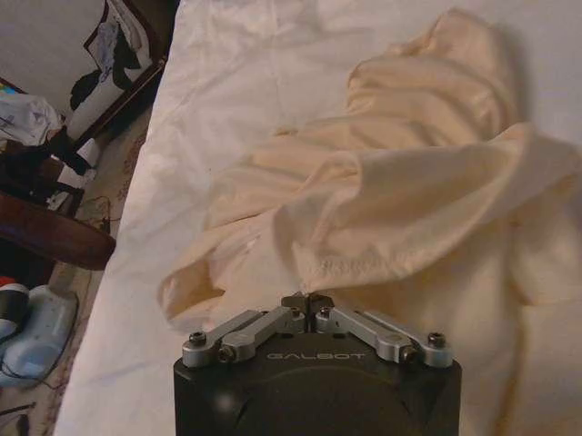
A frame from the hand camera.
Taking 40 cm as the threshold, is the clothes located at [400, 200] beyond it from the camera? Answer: No
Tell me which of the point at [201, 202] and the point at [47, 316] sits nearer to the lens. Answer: The point at [201, 202]
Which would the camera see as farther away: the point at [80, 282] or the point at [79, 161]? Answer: The point at [79, 161]
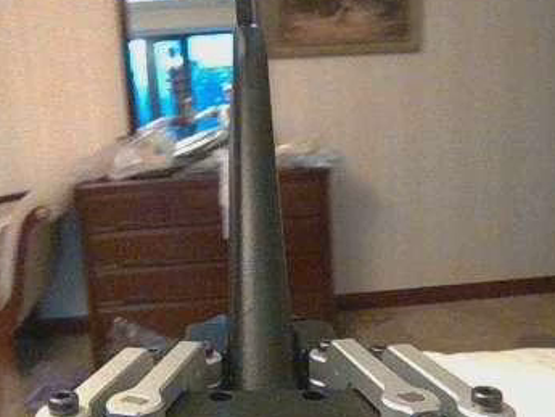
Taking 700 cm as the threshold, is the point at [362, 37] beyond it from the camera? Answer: No
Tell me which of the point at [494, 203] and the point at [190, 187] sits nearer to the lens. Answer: The point at [190, 187]
